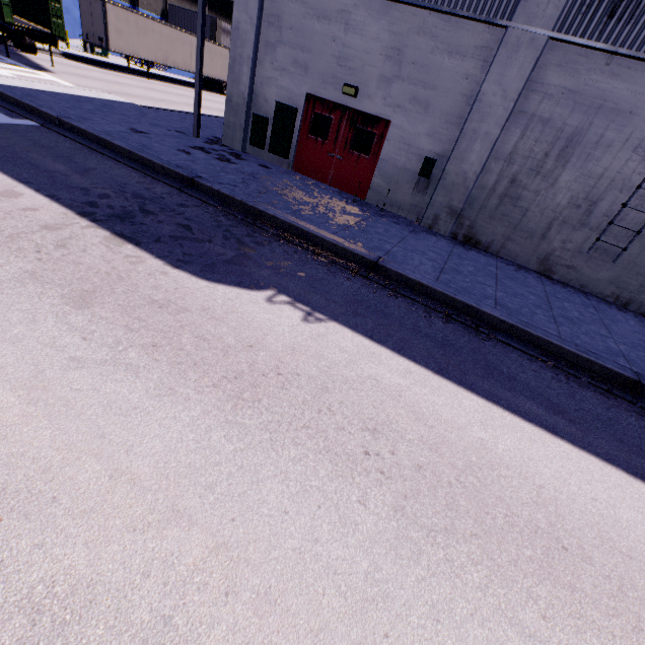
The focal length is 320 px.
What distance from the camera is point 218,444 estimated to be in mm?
2878

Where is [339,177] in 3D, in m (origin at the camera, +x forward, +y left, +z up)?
(11.16, -0.58, 4.96)

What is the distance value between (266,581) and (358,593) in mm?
655

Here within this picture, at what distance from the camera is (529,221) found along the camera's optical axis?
9192 millimetres

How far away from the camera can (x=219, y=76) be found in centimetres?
3234

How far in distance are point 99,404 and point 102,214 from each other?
4.36 m

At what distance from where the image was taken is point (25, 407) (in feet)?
8.83

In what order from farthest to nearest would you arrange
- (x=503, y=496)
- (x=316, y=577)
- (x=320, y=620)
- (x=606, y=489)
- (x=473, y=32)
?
(x=473, y=32) > (x=606, y=489) > (x=503, y=496) > (x=316, y=577) > (x=320, y=620)

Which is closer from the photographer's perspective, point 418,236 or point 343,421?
point 343,421

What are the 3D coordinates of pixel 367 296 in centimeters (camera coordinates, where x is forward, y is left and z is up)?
(596, -83, 47)

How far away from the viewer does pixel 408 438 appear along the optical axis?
3513 millimetres

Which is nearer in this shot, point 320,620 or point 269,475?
point 320,620

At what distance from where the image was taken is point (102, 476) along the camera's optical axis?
243 centimetres

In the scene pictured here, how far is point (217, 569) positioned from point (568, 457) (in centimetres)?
410

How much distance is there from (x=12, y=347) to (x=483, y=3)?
11.5 metres

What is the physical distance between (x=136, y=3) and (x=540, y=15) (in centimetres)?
5064

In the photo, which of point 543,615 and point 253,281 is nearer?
point 543,615

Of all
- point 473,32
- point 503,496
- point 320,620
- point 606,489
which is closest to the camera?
point 320,620

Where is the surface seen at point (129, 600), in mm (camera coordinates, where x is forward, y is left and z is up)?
(1935, 1153, -1664)

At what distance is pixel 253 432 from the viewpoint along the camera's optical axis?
3068 millimetres

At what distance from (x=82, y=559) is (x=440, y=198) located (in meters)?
10.6

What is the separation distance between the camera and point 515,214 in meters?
9.27

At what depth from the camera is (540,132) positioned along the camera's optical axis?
27.3 ft
